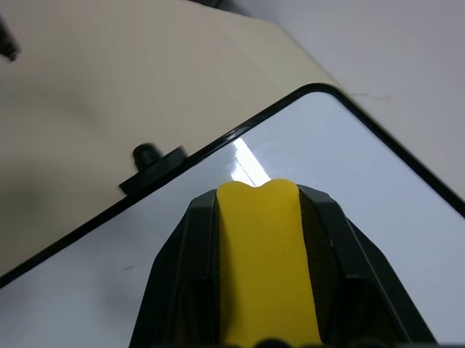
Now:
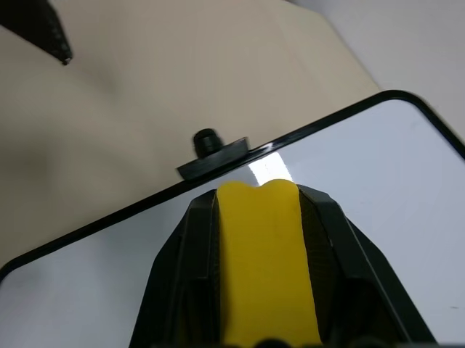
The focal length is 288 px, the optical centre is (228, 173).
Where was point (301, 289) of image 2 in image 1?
moved
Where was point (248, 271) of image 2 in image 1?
moved
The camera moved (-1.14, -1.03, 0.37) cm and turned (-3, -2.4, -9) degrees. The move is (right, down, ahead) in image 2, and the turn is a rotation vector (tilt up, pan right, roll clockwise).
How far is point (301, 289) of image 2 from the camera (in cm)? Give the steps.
In image 1: it moved, so can't triangulate
Estimated depth ≈ 8.0 cm
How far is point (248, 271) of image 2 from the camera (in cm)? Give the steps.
In image 1: it moved, so can't triangulate
Estimated depth ≈ 8.3 cm
